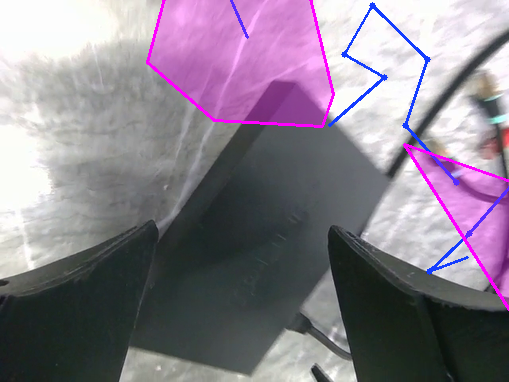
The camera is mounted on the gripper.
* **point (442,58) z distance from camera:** 21.4 cm
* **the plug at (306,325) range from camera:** 22.6 cm
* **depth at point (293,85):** 14.8 cm
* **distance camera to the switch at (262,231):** 17.0 cm
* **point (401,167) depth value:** 22.9 cm
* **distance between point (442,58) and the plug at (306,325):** 21.2 cm
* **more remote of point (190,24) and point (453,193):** point (453,193)
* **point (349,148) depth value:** 17.5 cm
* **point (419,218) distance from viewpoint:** 26.5 cm
